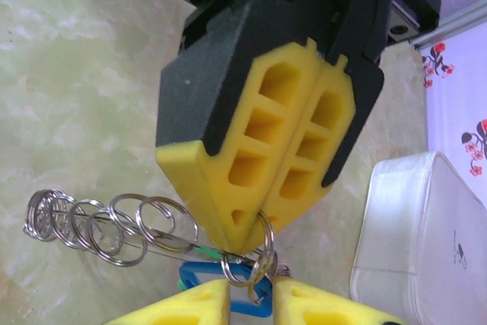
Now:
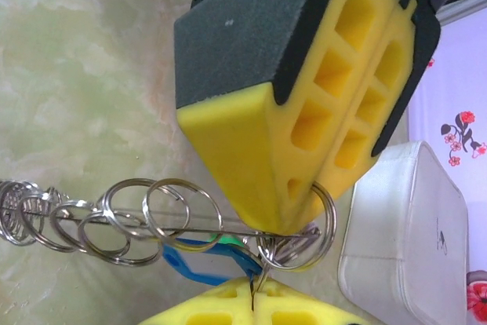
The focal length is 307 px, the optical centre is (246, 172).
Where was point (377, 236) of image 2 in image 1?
[389, 249]
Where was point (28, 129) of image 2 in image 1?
[47, 148]
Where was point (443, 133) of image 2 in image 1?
[464, 141]
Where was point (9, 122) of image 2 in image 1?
[30, 143]
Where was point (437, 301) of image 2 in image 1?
[455, 318]
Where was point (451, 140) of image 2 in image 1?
[472, 148]
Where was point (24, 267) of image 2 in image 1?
[41, 275]
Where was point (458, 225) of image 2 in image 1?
[479, 238]
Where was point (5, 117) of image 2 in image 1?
[27, 138]
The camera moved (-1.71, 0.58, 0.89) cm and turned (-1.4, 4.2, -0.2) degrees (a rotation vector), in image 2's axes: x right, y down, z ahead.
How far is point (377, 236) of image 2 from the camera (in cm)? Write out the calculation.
Match in image 1: (389, 249)
Lens distortion: small
Without the rotation = (389, 249) rotated by (1.4, -4.2, 0.2) degrees = (362, 239)
Shift in x = 362 - 377 = -15 px
Pixels from centre = 362 - 246 = 116 px
Depth = (focal length * move right - pixels from centre * move ahead) / shift = (307 * (-1.71) - 116 * 0.89) / (-15) = (-524.97 - 103.24) / (-15) = -628.21 / (-15) = 41.9 cm
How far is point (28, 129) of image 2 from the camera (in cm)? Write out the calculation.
Match in image 1: (47, 148)
Lens distortion: small
Without the rotation = (47, 148) rotated by (1.4, -4.2, 0.2) degrees = (13, 138)
Shift in x = 13 - 28 = -15 px
Pixels from centre = 13 - 246 = -233 px
Depth = (focal length * move right - pixels from centre * move ahead) / shift = (307 * (-1.71) - (-233) * 0.89) / (-15) = (-524.97 - (-207.37)) / (-15) = -317.6 / (-15) = 21.2 cm
